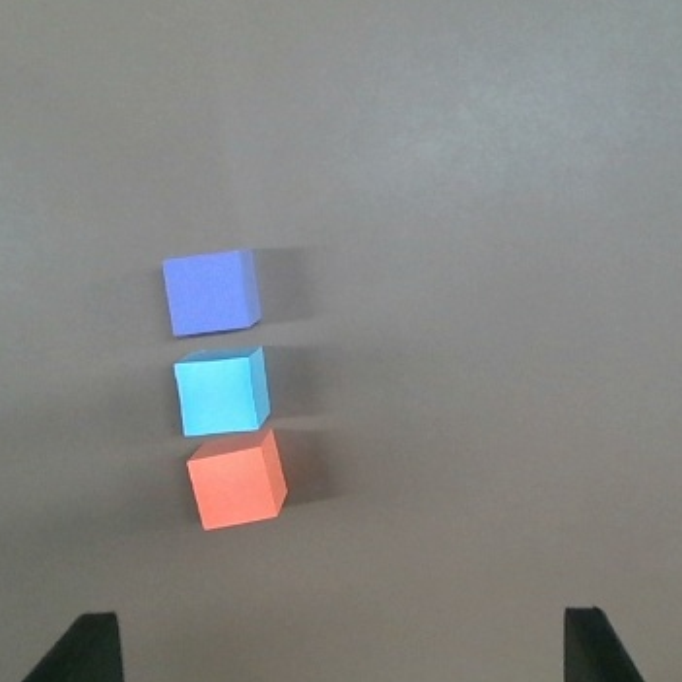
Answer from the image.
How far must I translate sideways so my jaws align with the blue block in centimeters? 11.8 to the left
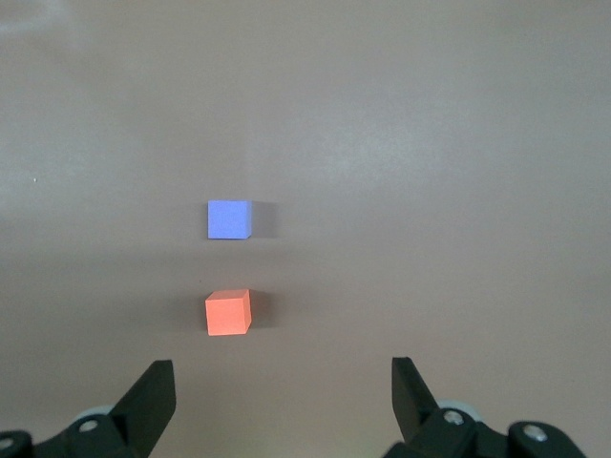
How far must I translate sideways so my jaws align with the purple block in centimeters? 10.8 to the left
